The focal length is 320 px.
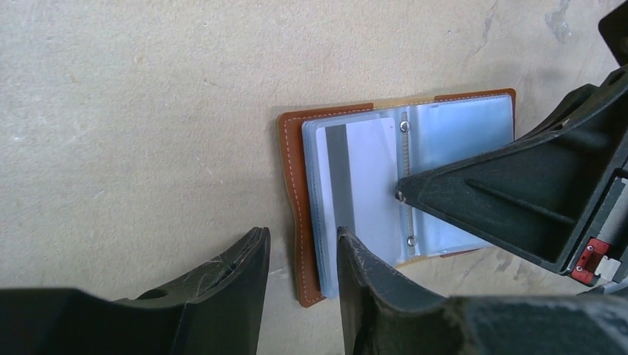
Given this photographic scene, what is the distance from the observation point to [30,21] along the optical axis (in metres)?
0.111

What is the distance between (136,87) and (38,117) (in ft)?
0.114

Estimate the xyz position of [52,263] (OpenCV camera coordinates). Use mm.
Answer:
(-105, 33, 123)

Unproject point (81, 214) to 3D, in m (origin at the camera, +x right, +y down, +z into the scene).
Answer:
(-0.094, 0.013, 0.125)

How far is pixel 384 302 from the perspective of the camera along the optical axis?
0.061 m

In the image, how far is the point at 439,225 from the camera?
0.638 ft

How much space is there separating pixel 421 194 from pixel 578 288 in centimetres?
27.6

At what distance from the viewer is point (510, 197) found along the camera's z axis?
0.156 meters

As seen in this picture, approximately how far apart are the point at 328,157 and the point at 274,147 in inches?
1.08

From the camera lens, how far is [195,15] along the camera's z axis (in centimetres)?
13.4

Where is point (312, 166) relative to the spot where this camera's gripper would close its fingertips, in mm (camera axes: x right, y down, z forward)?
(4, -32, 11)

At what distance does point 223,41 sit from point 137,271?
10.8 centimetres

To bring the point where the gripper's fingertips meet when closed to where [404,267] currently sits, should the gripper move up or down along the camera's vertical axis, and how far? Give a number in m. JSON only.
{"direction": "down", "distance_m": 0.032}

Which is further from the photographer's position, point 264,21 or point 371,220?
point 371,220

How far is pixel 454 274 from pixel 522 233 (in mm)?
85

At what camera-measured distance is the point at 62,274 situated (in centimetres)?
12.5

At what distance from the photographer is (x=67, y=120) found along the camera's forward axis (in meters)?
0.119

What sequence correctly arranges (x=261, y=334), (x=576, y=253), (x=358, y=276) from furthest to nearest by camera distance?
(x=261, y=334) > (x=576, y=253) > (x=358, y=276)

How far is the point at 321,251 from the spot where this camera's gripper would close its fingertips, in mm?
25

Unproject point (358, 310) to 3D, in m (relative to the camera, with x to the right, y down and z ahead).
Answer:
(0.009, 0.031, 0.076)

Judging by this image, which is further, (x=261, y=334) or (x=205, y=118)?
(x=261, y=334)

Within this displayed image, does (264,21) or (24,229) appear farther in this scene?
(264,21)

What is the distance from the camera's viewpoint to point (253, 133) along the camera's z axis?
0.498 ft

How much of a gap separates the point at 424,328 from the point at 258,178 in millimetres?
125

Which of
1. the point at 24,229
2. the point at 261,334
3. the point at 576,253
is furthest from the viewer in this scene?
the point at 261,334

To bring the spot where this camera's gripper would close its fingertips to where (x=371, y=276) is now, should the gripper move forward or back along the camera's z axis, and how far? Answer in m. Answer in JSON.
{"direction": "back", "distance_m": 0.062}

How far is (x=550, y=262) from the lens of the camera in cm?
14.3
